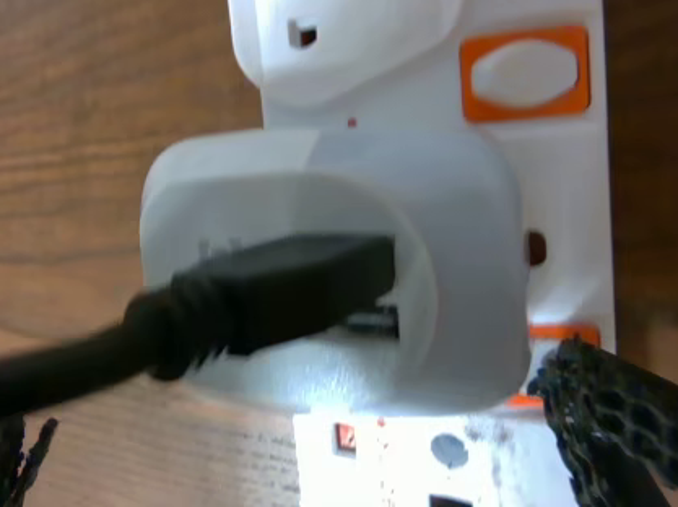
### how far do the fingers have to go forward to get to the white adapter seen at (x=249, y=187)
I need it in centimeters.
0.6 cm

